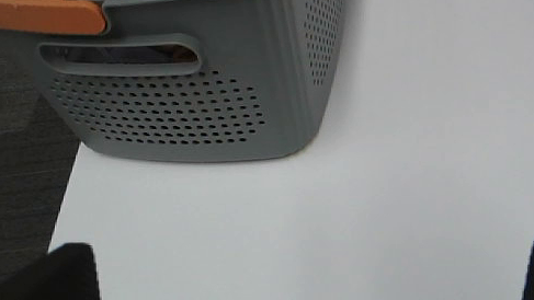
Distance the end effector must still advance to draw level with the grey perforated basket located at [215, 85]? The grey perforated basket located at [215, 85] is 28.8 cm ahead.
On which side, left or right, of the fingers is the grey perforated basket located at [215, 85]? My answer: left.
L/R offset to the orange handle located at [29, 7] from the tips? It comes to 17.7 cm left.
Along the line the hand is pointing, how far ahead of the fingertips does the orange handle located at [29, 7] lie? 25.8 cm from the fingertips.
